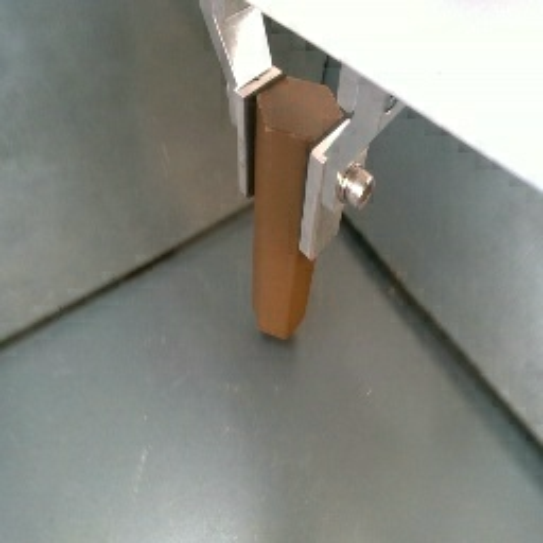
### Can you tell how far the point at [24, 404] is from the camera? Roughly is fine.
18 cm

### i need the depth for the point at [206, 340]
Roughly is fine.
21 cm

### Which sits in front relative to the camera, the point at [329, 382] or the point at [90, 486]?
The point at [90, 486]

